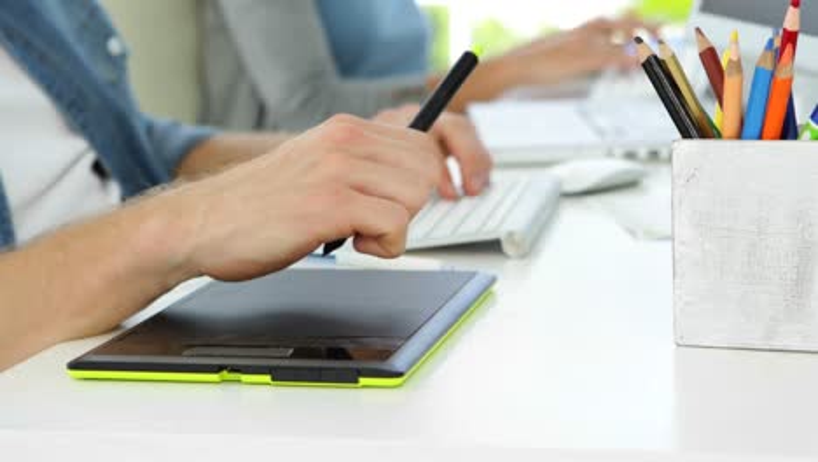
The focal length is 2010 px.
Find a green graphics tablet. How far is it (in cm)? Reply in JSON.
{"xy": [296, 329], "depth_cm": 118.6}
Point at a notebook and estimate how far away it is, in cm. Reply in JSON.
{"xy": [572, 130], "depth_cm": 200.9}
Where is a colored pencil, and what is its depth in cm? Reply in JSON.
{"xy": [733, 91], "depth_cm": 115.0}
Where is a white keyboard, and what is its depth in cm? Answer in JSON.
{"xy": [490, 216], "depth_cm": 148.3}
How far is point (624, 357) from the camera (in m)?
1.148
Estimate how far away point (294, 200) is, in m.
1.198
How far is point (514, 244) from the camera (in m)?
1.407
